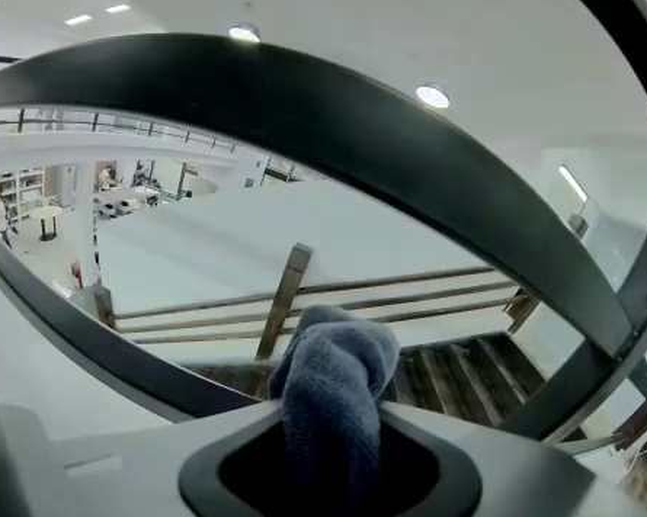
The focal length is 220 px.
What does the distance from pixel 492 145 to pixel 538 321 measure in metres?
2.83

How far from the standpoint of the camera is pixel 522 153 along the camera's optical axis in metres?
2.24

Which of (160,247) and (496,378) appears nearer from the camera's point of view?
(496,378)

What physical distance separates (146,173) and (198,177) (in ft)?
8.61

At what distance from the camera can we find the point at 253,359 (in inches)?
73.29

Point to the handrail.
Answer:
(137, 360)

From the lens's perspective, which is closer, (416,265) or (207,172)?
(416,265)

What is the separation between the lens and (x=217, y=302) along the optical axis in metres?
1.75

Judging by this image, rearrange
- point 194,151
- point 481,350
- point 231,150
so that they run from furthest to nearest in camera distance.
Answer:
point 231,150 → point 194,151 → point 481,350

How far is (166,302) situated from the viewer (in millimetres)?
1839

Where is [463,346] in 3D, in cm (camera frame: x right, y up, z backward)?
(118.4, -71.4, -155.4)

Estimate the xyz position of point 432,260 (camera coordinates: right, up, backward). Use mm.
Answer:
(797, 1, -1513)

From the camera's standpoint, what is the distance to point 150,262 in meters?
1.75

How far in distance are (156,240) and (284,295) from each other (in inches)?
49.10

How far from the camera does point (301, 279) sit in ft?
5.41

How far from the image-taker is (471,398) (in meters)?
1.08

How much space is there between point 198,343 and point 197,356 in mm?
201

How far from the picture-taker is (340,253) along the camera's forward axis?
5.156ft
